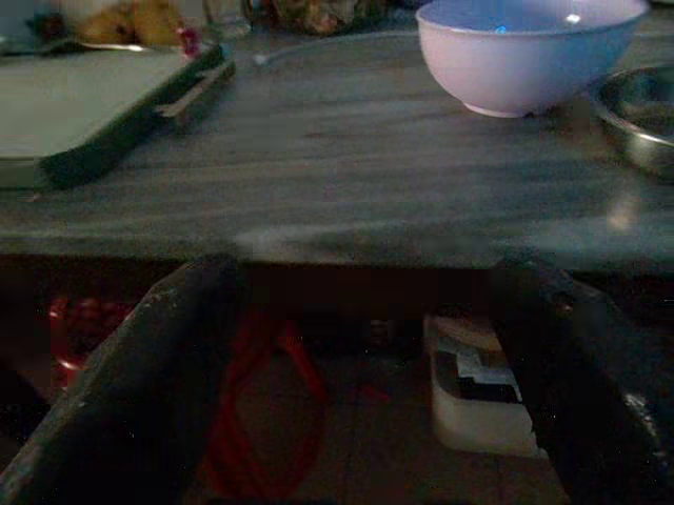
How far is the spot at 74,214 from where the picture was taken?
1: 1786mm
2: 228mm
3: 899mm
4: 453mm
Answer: 2: 228mm
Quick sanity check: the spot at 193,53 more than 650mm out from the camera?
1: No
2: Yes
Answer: 1: No
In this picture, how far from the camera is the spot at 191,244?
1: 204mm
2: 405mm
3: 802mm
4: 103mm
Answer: 1: 204mm
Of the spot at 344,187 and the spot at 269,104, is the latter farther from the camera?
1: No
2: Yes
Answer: 2: Yes
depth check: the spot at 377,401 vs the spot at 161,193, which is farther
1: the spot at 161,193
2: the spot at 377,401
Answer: 2: the spot at 377,401
